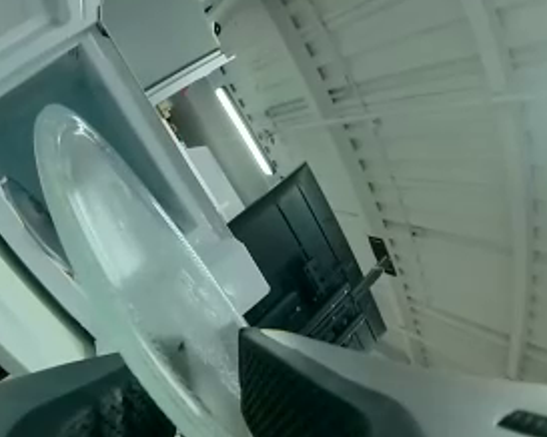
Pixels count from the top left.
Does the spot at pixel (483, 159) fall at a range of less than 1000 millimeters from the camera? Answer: Nope
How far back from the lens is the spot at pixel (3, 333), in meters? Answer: 0.199
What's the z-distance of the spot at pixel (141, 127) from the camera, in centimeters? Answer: 33.5
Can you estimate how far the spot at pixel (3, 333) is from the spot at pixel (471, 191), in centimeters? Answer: 298.3
